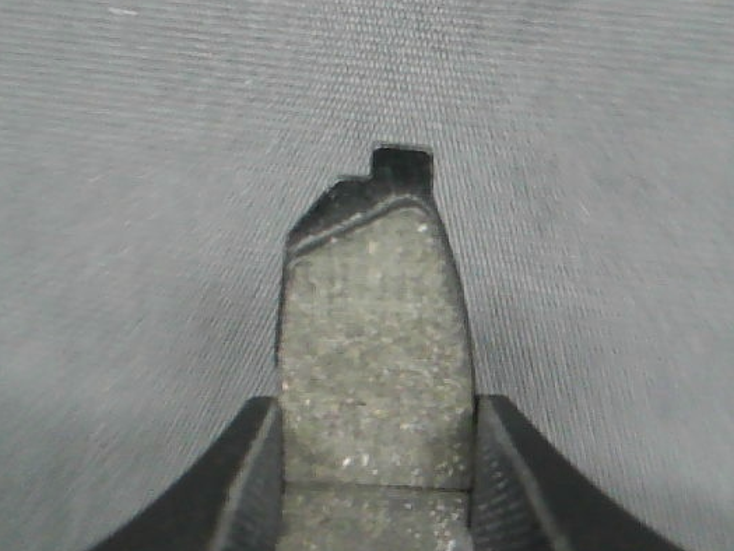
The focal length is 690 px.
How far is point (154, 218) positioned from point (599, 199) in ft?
0.425

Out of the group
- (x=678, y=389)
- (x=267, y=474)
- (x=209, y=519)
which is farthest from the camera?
(x=678, y=389)

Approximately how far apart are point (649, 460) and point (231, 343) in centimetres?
12.2

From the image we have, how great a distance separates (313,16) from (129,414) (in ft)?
0.425

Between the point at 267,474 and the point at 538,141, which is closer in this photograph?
the point at 267,474

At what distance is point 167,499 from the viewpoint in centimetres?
8.4

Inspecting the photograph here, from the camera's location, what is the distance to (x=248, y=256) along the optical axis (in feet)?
0.668

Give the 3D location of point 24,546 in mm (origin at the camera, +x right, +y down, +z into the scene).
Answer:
(-100, 79, 205)

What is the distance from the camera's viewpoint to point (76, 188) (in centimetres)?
20.9

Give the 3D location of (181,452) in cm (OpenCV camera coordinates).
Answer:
(-5.4, 5.1, 20.2)

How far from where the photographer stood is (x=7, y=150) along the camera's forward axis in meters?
0.212

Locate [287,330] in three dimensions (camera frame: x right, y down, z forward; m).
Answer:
(-0.014, 0.010, 0.121)

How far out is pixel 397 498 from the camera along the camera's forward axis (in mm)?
118

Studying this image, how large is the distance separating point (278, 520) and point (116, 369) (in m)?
0.112

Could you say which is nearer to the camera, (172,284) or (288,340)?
(288,340)

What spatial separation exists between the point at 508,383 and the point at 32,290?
143 millimetres

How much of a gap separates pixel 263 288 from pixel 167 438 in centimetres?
5.2

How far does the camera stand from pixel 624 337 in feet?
0.634

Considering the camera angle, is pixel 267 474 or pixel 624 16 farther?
pixel 624 16

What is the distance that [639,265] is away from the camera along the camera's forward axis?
0.636ft

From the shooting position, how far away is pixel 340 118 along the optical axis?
20.3cm

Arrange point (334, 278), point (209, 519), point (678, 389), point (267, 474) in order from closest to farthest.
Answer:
point (209, 519) → point (267, 474) → point (334, 278) → point (678, 389)

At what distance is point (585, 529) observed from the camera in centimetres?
7.7
